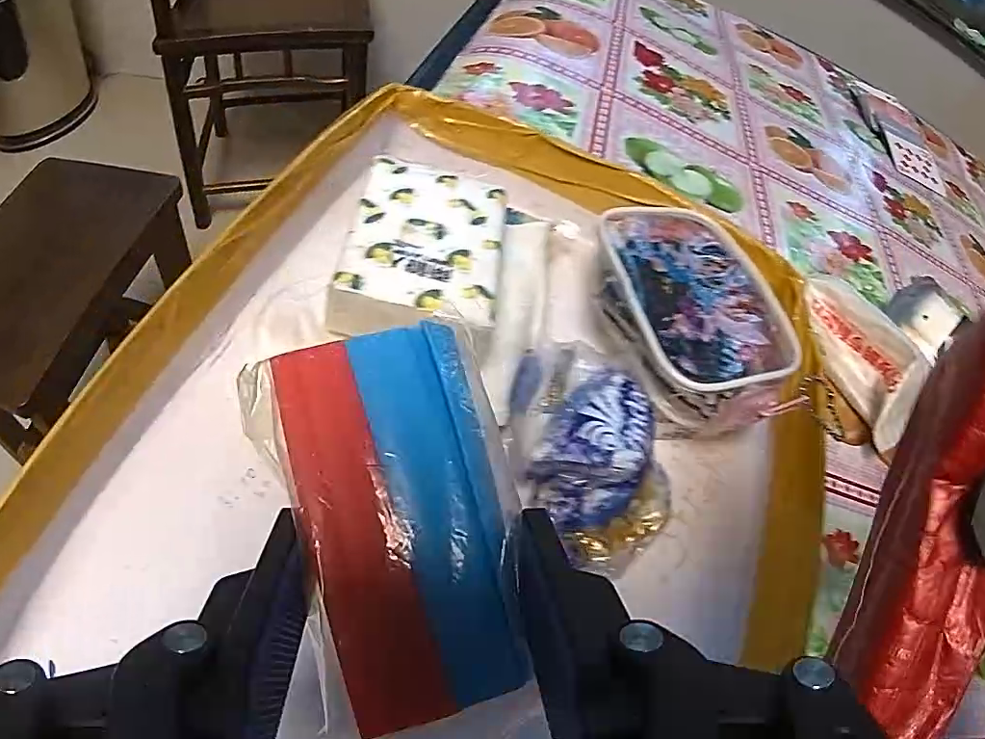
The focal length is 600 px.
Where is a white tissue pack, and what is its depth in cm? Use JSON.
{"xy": [418, 246], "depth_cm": 19.2}
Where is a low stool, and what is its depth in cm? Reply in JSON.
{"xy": [47, 279], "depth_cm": 59.5}
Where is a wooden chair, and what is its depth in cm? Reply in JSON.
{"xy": [249, 0], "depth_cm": 101.5}
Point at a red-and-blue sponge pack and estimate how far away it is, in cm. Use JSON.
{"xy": [399, 511], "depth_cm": 11.3}
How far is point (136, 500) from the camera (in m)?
0.180
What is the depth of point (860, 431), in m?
0.241
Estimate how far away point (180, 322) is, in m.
0.188
